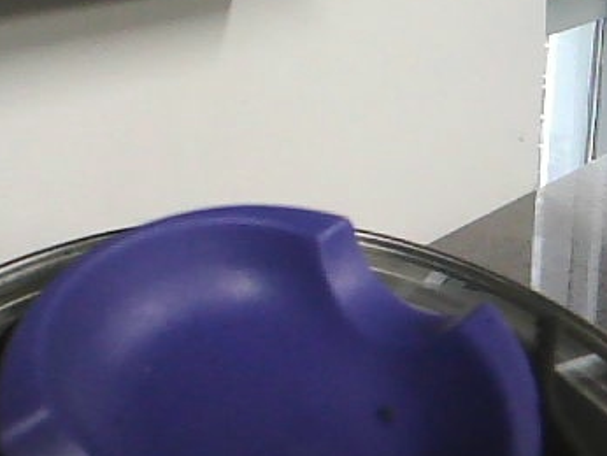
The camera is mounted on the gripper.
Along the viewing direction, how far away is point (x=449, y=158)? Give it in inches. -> I'd estimate 31.6 inches.
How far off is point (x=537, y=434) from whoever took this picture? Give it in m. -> Point (x=537, y=434) sits about 0.098 meters away.
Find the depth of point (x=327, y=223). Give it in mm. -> Estimated at 124 millimeters.
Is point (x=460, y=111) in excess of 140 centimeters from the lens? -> No
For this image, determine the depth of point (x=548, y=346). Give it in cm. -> I'd say 11.2 centimeters.
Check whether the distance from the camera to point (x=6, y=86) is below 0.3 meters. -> No
